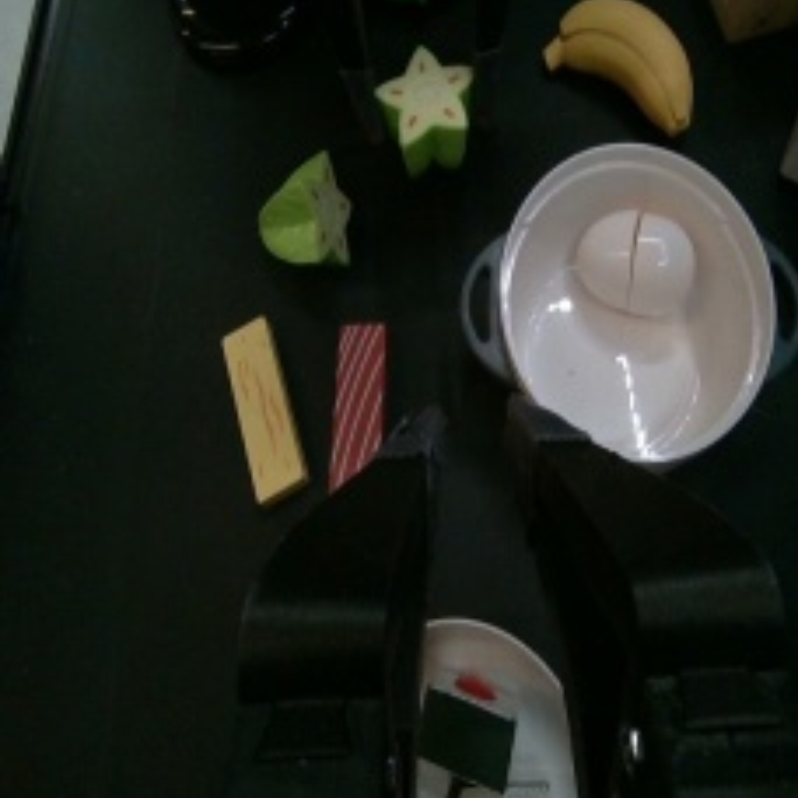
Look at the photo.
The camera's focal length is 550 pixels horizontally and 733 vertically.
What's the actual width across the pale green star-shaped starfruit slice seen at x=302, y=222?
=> 4.5 cm.
